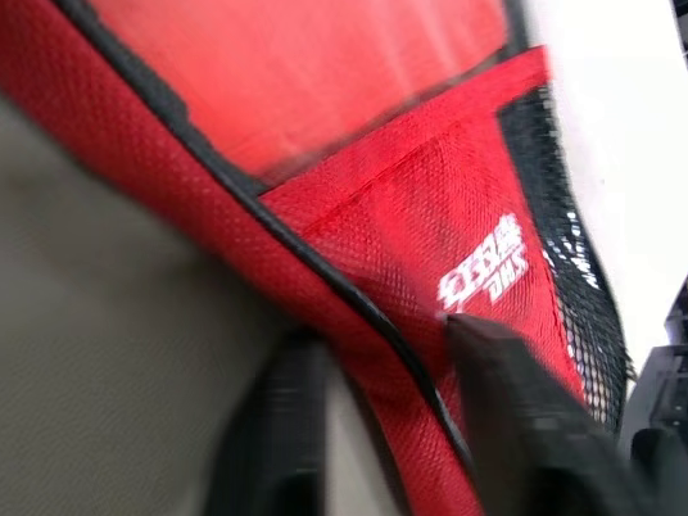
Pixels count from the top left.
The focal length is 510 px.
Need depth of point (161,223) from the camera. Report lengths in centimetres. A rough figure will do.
approximately 8cm

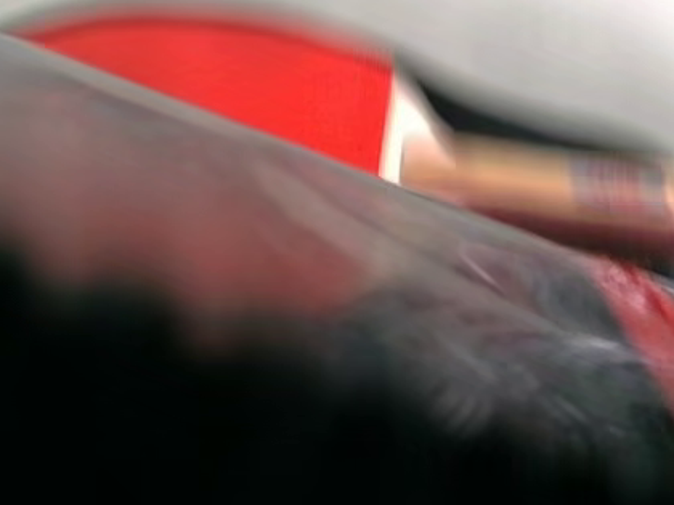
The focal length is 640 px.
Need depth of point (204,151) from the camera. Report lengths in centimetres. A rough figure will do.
approximately 13cm

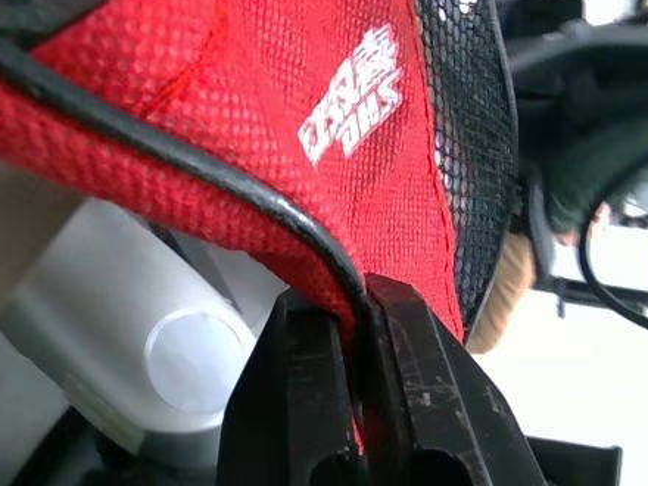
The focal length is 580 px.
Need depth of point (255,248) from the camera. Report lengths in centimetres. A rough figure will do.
approximately 7cm

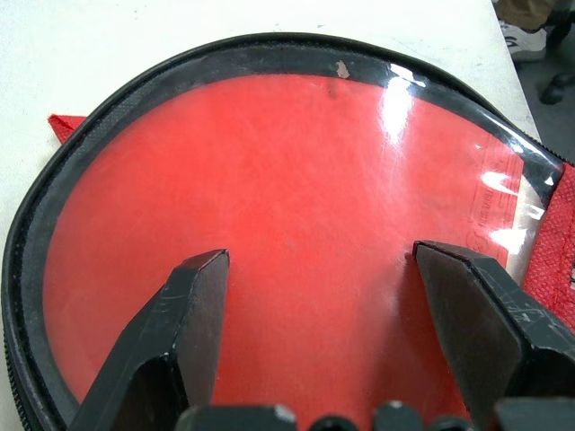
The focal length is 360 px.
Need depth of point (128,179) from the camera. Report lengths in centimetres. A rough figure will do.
approximately 12cm

